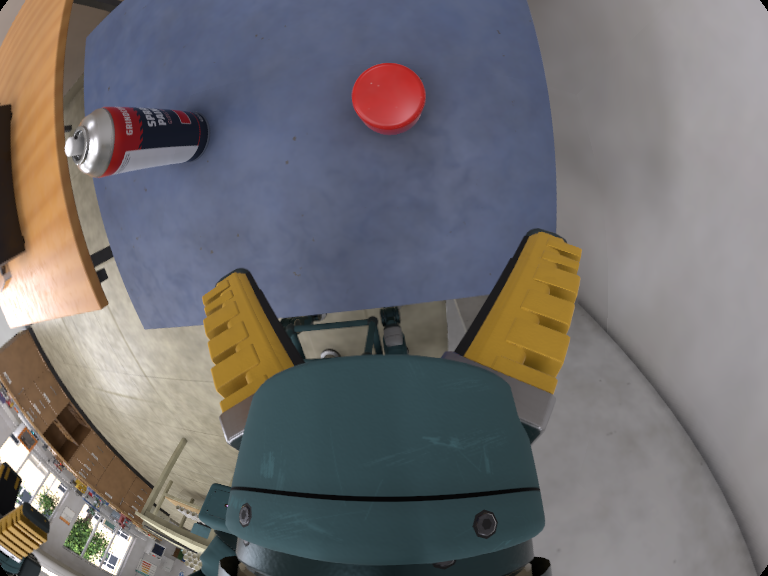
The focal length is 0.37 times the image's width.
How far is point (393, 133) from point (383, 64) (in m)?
0.072

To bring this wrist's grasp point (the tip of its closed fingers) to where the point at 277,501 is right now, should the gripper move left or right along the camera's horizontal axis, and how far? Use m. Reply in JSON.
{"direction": "left", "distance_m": 0.016}

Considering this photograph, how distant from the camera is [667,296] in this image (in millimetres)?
344

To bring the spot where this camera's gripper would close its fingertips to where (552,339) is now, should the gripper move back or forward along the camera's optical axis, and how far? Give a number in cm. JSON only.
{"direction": "back", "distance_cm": 5.8}

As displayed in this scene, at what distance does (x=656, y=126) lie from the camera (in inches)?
11.01

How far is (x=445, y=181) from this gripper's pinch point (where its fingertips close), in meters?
0.206

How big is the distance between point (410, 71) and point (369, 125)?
0.062m

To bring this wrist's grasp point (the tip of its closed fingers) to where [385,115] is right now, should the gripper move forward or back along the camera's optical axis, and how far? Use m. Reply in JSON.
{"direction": "forward", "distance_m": 0.094}

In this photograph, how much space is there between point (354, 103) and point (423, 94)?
5.9 cm

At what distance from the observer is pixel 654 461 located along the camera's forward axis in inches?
9.68

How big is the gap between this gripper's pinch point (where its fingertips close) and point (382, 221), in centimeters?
19.8

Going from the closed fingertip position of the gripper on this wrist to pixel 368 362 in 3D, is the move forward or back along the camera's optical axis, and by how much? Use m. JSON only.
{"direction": "back", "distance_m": 0.073}

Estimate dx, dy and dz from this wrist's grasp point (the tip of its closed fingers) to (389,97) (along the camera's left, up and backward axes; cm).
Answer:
(-0.4, 15.6, -8.6)

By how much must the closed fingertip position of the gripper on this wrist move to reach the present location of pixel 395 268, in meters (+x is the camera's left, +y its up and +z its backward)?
(-0.012, 0.017, -0.209)

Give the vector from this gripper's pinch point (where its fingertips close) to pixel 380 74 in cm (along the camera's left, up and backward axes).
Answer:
(0.4, 17.6, -7.7)

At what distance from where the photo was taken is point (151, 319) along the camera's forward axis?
0.388m

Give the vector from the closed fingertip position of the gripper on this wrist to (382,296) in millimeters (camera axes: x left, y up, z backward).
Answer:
(3, -15, -226)

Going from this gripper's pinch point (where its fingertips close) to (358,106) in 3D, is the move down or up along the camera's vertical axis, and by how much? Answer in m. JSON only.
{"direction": "up", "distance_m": 0.150}

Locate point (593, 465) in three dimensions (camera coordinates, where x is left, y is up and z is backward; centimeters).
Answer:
(-32.4, -27.4, -29.6)

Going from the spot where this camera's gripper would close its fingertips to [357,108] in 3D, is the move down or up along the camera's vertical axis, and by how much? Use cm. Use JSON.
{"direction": "up", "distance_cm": 14.8}
